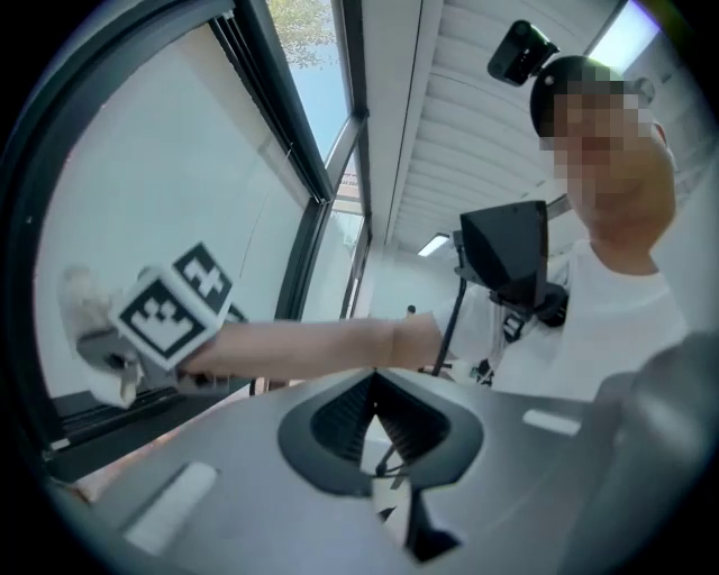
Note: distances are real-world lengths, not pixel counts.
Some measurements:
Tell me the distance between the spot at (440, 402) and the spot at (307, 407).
5.6 centimeters
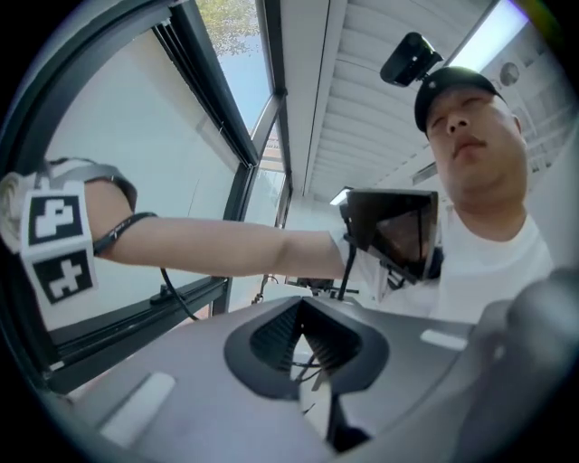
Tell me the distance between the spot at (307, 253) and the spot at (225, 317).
19.6 centimeters
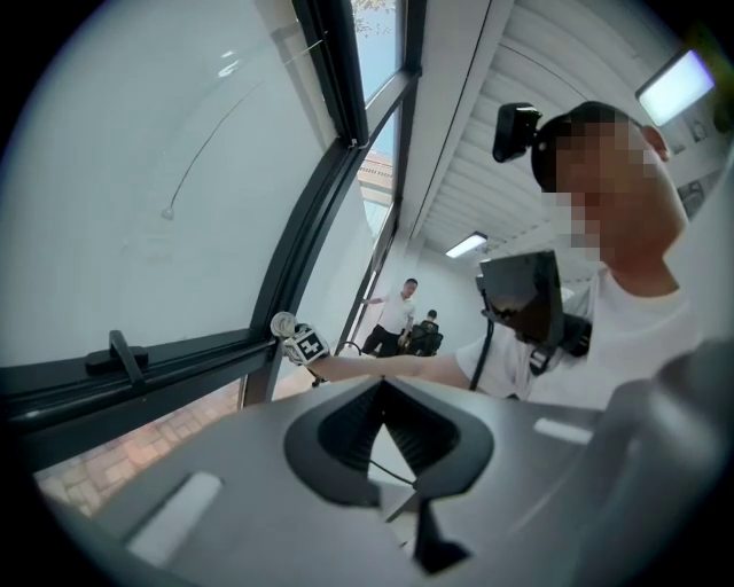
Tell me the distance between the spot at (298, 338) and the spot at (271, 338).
10.5 centimeters
